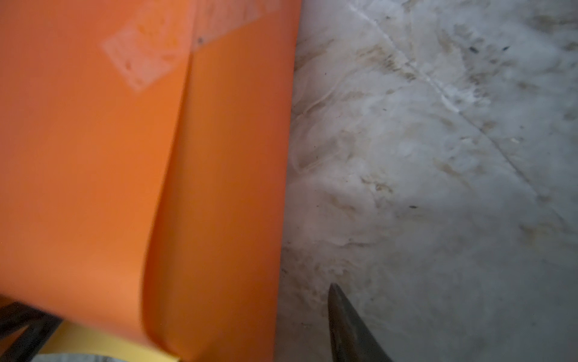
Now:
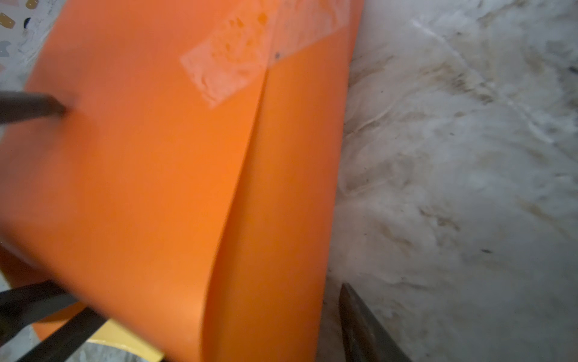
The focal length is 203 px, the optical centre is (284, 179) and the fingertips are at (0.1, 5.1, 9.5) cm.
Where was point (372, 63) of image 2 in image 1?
[316, 47]
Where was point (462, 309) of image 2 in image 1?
[396, 257]
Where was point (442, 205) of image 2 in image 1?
[379, 173]
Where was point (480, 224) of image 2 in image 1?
[407, 185]
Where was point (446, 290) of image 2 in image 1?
[384, 243]
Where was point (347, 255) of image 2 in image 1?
[303, 227]
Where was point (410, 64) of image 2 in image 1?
[348, 46]
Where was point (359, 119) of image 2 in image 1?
[307, 100]
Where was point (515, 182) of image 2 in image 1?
[432, 147]
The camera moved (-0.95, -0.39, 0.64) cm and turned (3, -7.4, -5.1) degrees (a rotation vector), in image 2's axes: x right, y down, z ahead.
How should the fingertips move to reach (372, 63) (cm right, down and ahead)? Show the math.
Match in image 1: (316, 47)
Lens distortion: small
Without the rotation = (316, 47) rotated by (-3, 7.4, 5.1) degrees = (353, 62)
Disparity in x = 353 - 372 = -19 px
Pixels from centre = 353 - 284 = 69 px
Depth = (focal length * move right - pixels from centre * move ahead) / disparity = (203 * (-0.95) - 69 * 0.64) / (-19) = (-192.85 - 44.16) / (-19) = -237.01 / (-19) = 12.5 cm
Right of the camera: about 5.4 cm
Down from the camera: about -6.7 cm
Offset = (right, down, depth) - fingertips = (5.4, -6.7, 12.5) - (0.1, 5.1, 9.5) = (5.3, -11.8, 3.0) cm
Would the fingertips close on that exact spot? no
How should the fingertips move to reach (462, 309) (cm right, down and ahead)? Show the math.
Match in image 1: (396, 257)
Lens distortion: small
Without the rotation = (396, 257) rotated by (-3, 7.4, 5.1) degrees = (427, 289)
Disparity in x = 427 - 462 = -35 px
Pixels from centre = 427 - 284 = 143 px
Depth = (focal length * move right - pixels from centre * move ahead) / disparity = (203 * (-0.95) - 143 * 0.64) / (-35) = (-192.85 - 91.52) / (-35) = -284.37 / (-35) = 8.1 cm
Right of the camera: about 7.1 cm
Down from the camera: about 4.9 cm
Offset = (right, down, depth) - fingertips = (7.1, 4.9, 8.1) - (0.1, 5.1, 9.5) = (7.0, -0.2, -1.4) cm
Would the fingertips close on that exact spot? no
